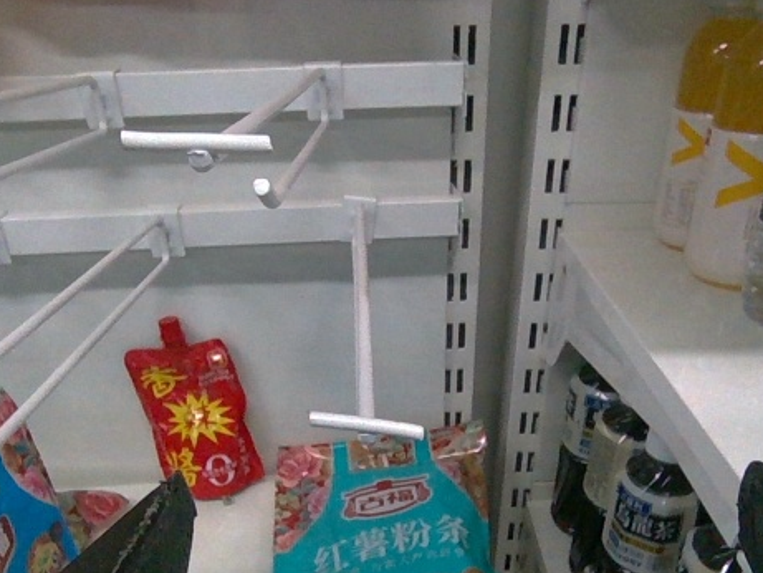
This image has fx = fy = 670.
how much further forward from the jaw tips to the bottle at pixel (760, 63)
Options: 145.9 cm | 70.8 cm | 34.4 cm
Answer: 34.4 cm
Distance and direction, both horizontal and vertical, from the gripper's aim to the bottle at pixel (760, 63)?
Options: left 20.3 cm / down 2.2 cm | right 20.3 cm / up 2.2 cm | right 20.3 cm / down 2.2 cm | left 20.3 cm / up 2.2 cm
Answer: right 20.3 cm / up 2.2 cm
